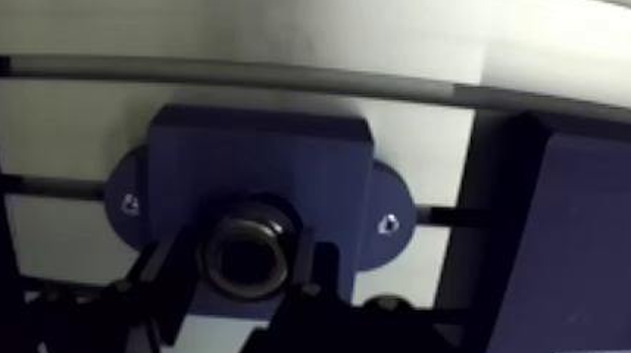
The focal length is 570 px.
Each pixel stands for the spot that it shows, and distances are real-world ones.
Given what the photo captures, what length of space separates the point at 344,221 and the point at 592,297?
5.12 inches

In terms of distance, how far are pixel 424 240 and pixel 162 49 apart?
12.6 centimetres

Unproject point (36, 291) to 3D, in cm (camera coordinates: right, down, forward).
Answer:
(-13.0, 5.2, 23.5)

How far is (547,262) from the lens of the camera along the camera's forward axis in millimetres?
224

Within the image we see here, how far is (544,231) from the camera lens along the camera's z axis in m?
0.218

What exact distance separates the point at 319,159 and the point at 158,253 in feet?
0.197

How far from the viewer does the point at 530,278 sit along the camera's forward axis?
0.227 meters

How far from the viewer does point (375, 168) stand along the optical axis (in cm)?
20.3

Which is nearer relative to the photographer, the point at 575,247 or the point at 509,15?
the point at 509,15

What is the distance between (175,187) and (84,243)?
0.220 feet

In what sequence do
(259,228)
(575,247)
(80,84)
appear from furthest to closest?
(575,247) > (80,84) > (259,228)

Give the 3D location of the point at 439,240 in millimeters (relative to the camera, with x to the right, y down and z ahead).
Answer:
(50, 26, 224)

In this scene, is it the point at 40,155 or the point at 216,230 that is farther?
the point at 40,155

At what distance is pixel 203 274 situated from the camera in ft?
0.596

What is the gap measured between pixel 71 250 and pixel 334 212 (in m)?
0.118

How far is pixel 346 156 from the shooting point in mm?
183

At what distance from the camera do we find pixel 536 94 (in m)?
0.205

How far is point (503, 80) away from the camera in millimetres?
198

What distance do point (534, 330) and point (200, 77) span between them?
18.2 cm

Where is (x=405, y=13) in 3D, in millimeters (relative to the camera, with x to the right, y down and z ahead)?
(31, -57, 189)

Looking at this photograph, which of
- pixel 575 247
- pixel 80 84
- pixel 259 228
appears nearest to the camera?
pixel 259 228

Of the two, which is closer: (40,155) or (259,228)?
(259,228)

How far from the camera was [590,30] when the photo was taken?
0.190m
